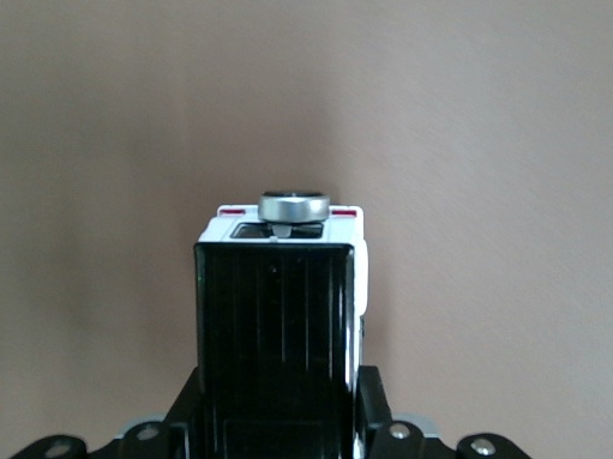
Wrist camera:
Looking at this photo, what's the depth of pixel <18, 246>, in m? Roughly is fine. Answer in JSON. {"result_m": 0.18}
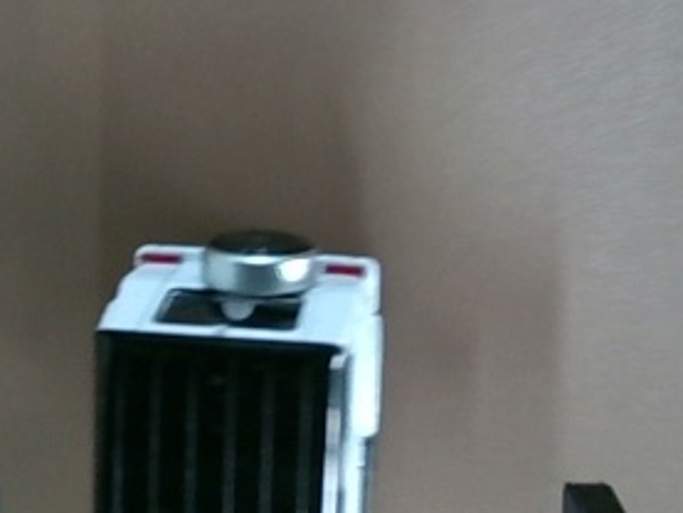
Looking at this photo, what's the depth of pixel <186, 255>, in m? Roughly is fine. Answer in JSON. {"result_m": 0.19}
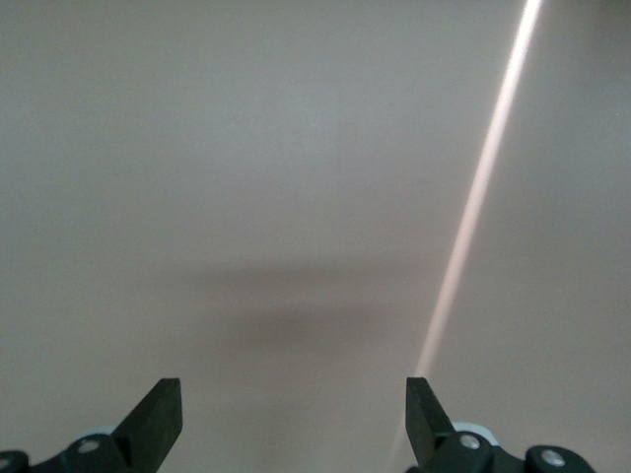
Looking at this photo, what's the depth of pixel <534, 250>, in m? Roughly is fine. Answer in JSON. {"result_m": 0.58}
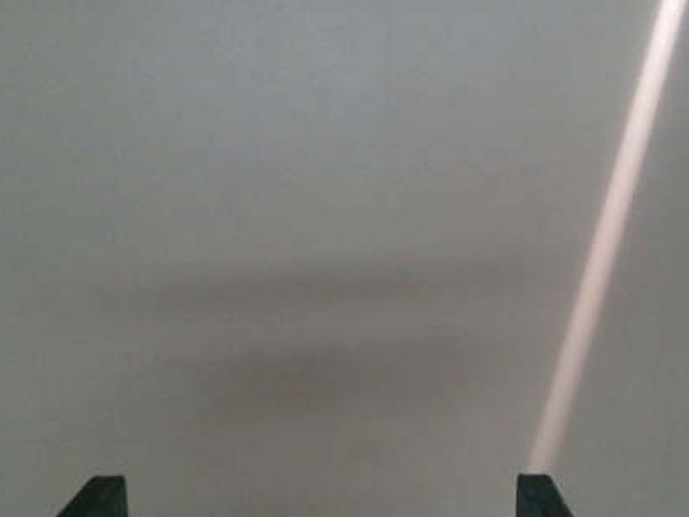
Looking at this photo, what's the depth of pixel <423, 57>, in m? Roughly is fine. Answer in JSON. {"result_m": 0.55}
